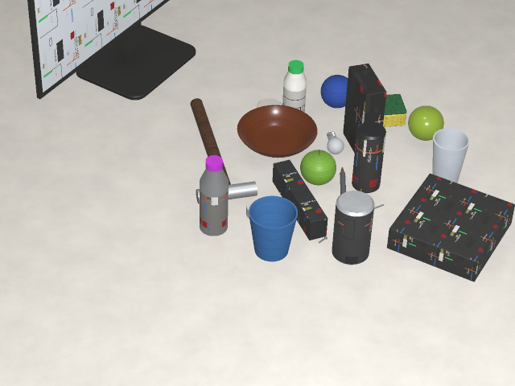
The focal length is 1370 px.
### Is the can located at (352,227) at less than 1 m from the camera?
No

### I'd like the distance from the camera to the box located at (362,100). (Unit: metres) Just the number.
2.54

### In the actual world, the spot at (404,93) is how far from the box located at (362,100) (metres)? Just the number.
0.27

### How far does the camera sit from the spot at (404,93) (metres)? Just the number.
2.79

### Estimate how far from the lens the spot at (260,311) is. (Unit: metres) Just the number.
2.31

